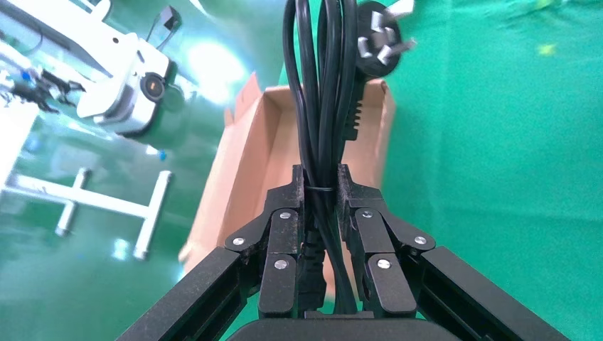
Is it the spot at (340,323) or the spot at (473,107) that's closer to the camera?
the spot at (340,323)
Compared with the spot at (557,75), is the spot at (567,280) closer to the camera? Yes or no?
yes
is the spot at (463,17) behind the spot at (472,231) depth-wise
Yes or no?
yes
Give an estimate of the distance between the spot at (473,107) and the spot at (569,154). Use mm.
87 millimeters
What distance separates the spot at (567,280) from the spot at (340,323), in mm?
257 millimeters
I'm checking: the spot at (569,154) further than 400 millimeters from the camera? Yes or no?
no
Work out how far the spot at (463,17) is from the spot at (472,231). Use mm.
228 millimeters
